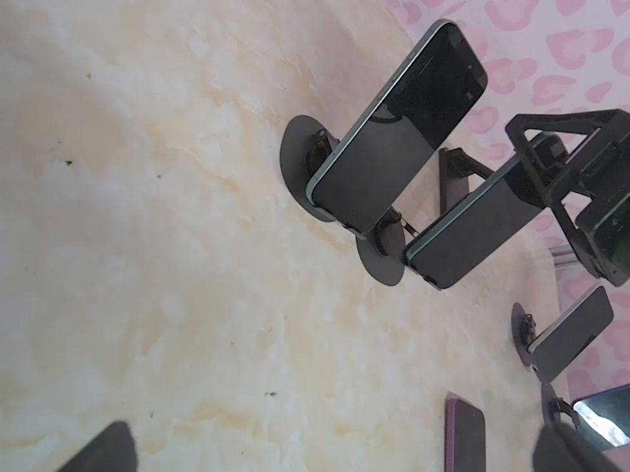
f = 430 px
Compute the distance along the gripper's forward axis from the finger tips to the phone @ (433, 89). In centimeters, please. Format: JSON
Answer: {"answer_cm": 23.5}
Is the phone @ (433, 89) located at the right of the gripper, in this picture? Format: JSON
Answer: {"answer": true}
